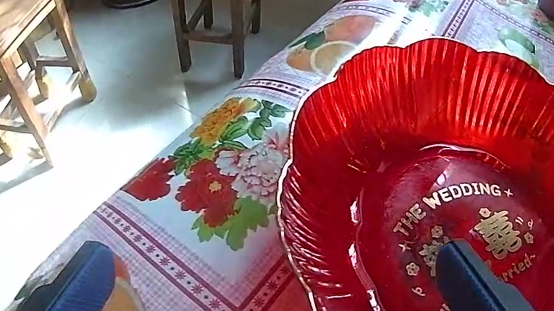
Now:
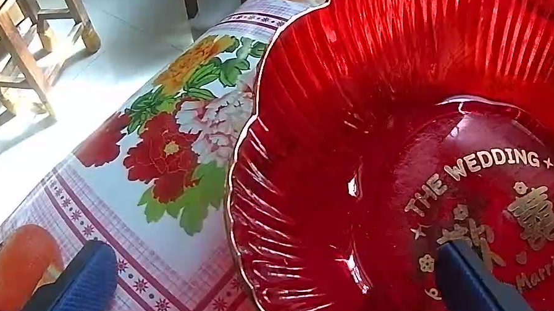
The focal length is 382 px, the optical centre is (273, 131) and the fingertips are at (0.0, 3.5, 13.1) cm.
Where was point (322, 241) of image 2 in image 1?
[337, 252]
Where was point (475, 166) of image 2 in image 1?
[447, 197]
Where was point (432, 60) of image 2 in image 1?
[412, 118]
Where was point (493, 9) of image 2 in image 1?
[459, 77]
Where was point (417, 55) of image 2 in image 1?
[401, 114]
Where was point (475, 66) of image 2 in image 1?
[447, 121]
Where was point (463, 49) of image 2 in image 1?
[437, 109]
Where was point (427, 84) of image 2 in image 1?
[409, 136]
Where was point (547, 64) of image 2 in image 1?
[507, 115]
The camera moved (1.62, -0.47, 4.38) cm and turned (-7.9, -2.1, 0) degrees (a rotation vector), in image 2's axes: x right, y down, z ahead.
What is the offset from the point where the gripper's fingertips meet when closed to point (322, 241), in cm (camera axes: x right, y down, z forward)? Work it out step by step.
In image 1: (337, 252)
Lens distortion: small
With the camera's turn undone = (337, 252) rotated by (7.9, 2.1, 0) degrees = (349, 197)
Parallax in y = 197 - 241 = -44 px
Pixels from centre = 197 - 131 = 66 px
Depth = (focal length * move down - pixels from centre * move ahead) / parallax = (382 * (-0.47) - 66 * 4.38) / (-44) = (-179.54 - 289.08) / (-44) = -468.62 / (-44) = 10.7 cm
Right of the camera = (x - centre x) * depth / focal length = (322 - 273) * 10.7 / 382 = 1.4 cm
Down from the camera = (y - centre y) * depth / focal length = (241 - 131) * 10.7 / 382 = 3.1 cm
Offset = (right, down, depth) - fingertips = (1.4, 3.1, 10.7) - (0.0, 3.5, 13.1) = (1.4, -0.4, -2.4) cm
If I closed now, would that point be between the fingertips? yes
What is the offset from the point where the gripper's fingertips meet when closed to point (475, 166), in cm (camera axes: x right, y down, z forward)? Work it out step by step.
In image 1: (447, 197)
Lens distortion: too large to triangulate
Depth: about 13.7 cm
Right of the camera: about 8.1 cm
Down from the camera: about 1.4 cm
Offset = (right, down, depth) - fingertips = (8.1, 1.4, 13.7) - (0.0, 3.5, 13.1) = (8.1, -2.1, 0.6) cm
If I closed now, would that point be between the fingertips? no
